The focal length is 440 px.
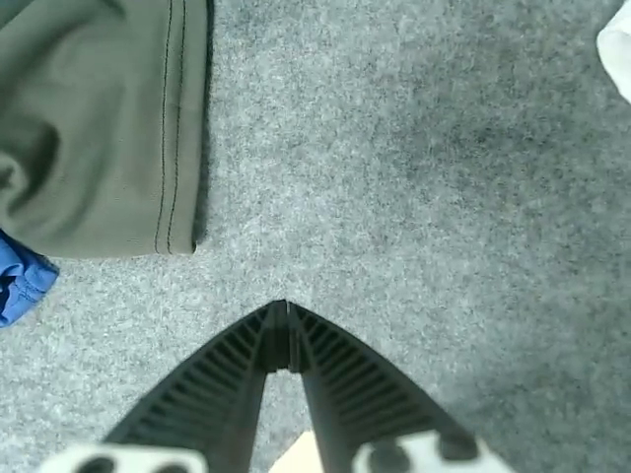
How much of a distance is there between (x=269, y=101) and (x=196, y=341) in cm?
13.5

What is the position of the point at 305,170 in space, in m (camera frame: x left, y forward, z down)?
(0.004, 0.226, -0.034)

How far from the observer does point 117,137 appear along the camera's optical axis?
0.223m

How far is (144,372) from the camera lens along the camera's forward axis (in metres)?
0.255

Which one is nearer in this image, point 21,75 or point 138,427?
point 138,427

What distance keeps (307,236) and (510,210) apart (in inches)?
3.96

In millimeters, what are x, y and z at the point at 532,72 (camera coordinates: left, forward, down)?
(-101, 207, -76)

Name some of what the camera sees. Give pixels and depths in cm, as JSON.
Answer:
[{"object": "olive shirt", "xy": [98, 119], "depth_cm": 22.4}, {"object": "blue cloth", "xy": [18, 282], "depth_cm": 24.4}]

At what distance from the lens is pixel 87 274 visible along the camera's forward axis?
0.822ft

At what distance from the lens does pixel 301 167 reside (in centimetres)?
22.6

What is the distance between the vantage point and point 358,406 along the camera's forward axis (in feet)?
0.278

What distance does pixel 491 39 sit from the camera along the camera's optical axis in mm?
207

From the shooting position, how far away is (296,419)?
0.242 meters

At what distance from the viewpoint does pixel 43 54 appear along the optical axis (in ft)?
0.699

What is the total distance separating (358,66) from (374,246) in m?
0.089

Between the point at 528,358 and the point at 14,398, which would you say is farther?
the point at 14,398

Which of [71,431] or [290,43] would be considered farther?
[71,431]

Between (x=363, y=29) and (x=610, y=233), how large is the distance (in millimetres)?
153
